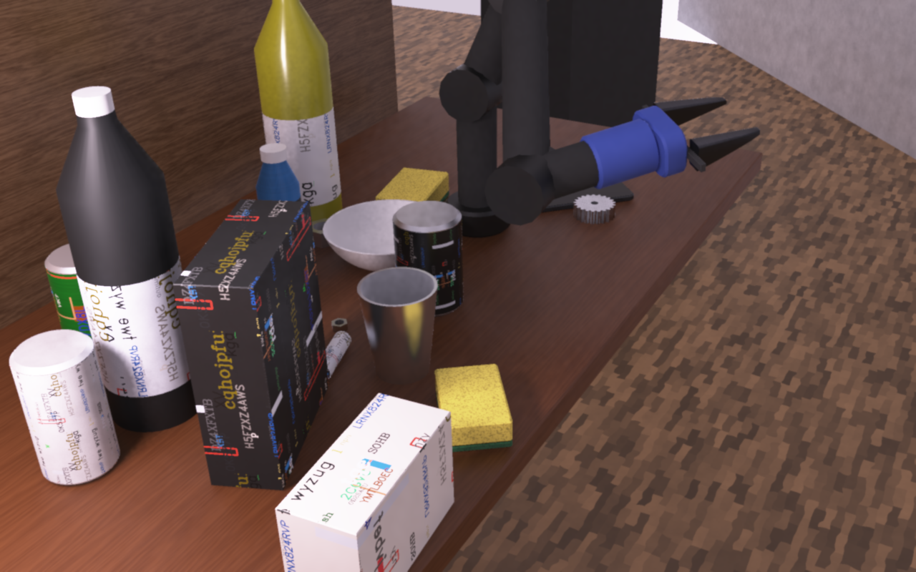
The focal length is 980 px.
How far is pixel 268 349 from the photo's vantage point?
77.3 cm

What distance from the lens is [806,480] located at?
7.301 feet

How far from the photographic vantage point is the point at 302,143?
1194 mm

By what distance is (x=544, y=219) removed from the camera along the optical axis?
50.38 inches

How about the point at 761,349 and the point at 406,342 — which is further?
the point at 761,349

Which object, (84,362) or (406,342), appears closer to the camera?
(84,362)

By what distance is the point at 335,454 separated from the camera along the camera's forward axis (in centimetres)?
72.2

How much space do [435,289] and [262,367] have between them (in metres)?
0.217

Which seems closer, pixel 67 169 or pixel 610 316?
pixel 67 169

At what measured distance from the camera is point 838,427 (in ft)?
7.840

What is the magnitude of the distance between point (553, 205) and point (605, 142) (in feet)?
0.976

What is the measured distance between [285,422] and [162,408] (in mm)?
143

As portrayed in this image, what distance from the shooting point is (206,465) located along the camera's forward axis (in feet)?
2.824

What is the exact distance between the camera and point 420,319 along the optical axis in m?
0.923

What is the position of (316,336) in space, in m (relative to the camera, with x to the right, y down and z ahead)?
(-0.131, 0.047, 0.909)

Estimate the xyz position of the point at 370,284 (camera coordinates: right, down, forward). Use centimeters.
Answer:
(-8.6, -0.2, 95.9)

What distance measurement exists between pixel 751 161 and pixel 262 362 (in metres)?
0.917
